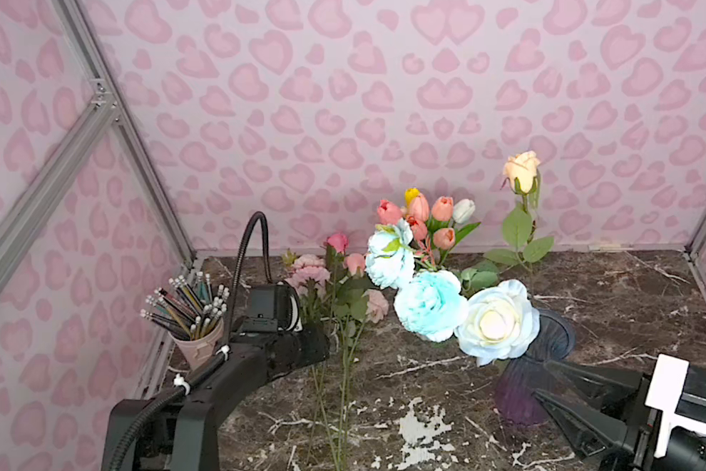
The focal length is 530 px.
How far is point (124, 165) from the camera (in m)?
1.034
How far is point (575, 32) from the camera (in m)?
0.907
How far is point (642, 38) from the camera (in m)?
0.914
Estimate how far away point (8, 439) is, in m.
0.754
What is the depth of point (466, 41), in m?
0.918
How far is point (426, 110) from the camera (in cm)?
101.3
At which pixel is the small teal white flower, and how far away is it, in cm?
(390, 256), 52.3 cm
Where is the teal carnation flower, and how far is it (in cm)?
(431, 302), 55.4 cm
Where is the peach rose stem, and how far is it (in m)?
(521, 170), 0.739 m
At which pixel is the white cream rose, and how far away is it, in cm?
(497, 324), 55.3 cm
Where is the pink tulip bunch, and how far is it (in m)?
(438, 228), 0.834 m
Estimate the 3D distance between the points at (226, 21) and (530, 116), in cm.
56.5
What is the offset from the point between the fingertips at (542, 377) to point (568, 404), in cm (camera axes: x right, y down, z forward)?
1.6, 1.8, -2.4
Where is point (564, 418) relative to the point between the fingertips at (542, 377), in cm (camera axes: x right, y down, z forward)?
1.9, 3.6, -0.2
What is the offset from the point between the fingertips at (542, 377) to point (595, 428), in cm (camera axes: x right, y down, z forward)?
3.5, 3.6, -3.6
